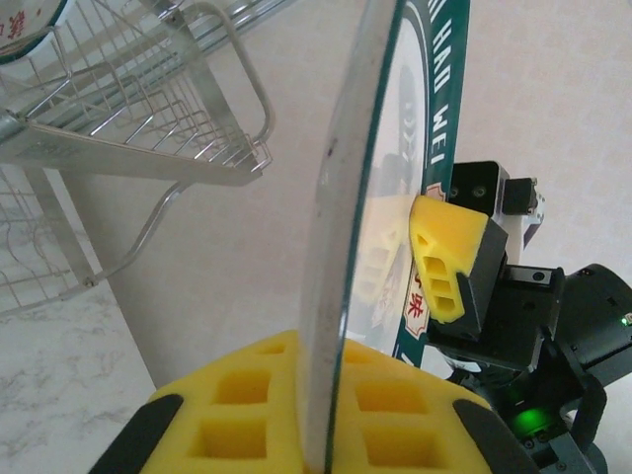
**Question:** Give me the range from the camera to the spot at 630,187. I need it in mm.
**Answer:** Close to 564 mm.

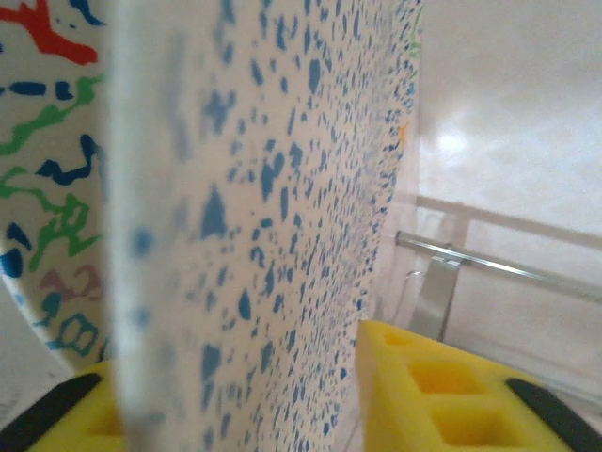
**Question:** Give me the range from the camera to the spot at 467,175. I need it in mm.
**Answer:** Close to 408 mm.

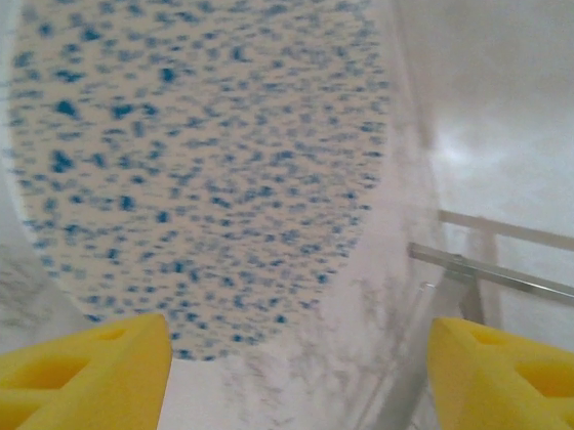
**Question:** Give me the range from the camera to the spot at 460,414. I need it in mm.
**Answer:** Close to 77 mm.

